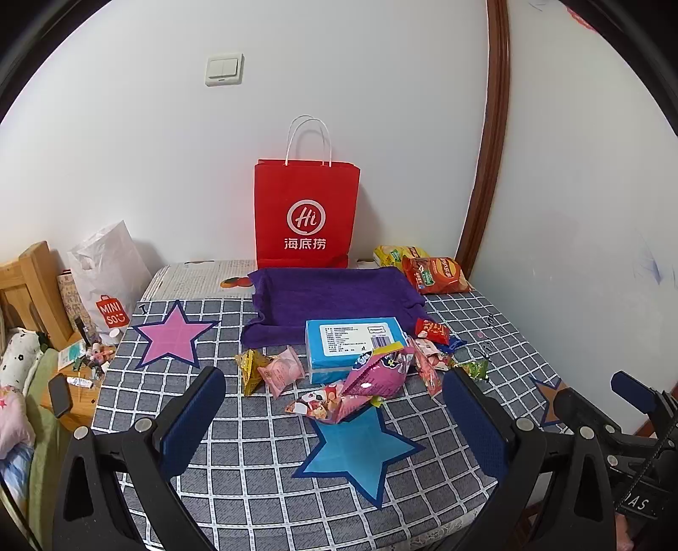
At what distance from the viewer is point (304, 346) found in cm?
44.9

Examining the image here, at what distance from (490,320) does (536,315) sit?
0.635 ft

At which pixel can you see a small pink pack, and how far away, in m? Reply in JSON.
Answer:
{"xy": [282, 371], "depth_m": 0.361}

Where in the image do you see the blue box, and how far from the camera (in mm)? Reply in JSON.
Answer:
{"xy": [354, 346], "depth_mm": 383}

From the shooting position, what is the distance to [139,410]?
0.903 ft

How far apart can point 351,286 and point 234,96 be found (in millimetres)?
551

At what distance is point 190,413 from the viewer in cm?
7.4

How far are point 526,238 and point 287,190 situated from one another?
0.675 m

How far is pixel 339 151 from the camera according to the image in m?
0.595

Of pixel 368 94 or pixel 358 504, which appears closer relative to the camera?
pixel 358 504

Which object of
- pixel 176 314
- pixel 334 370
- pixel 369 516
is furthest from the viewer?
pixel 176 314

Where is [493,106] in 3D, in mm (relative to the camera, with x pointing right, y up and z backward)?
(510, 599, -547)

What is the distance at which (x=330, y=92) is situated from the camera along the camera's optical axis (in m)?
0.497

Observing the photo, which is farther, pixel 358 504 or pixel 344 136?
pixel 344 136

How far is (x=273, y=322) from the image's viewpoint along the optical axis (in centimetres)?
48.3

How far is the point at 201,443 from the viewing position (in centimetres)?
26.5

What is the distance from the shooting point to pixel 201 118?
45.7 cm

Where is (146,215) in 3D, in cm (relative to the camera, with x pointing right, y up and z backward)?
(-50.2, 21.3, -54.4)

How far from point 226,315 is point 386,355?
0.327 m
